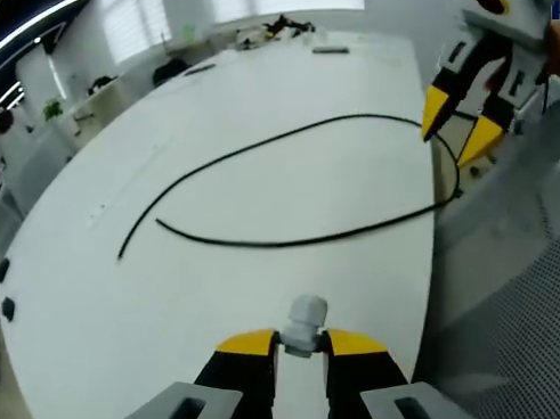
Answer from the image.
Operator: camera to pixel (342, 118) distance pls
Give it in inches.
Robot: roughly 18.4 inches
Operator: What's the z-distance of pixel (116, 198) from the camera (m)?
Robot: roughly 0.427 meters
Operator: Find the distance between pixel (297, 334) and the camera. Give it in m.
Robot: roughly 0.105 meters
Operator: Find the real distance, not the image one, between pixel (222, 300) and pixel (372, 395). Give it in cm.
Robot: roughly 23.0 centimeters
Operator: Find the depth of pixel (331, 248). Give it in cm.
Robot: roughly 27.6 centimeters
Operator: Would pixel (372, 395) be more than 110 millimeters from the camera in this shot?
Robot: no
